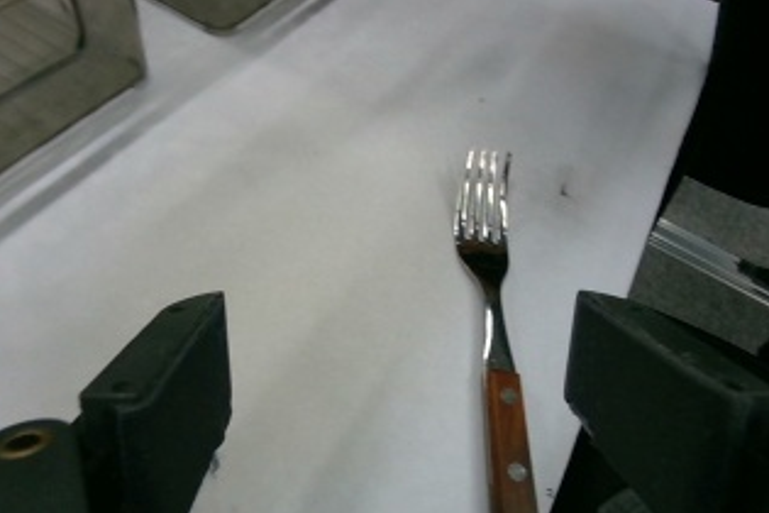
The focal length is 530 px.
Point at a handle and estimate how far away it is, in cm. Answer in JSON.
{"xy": [511, 477], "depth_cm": 17.5}
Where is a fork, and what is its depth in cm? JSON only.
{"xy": [479, 223], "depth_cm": 24.4}
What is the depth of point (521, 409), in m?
0.190
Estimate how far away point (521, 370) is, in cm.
20.9
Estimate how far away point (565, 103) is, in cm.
30.6
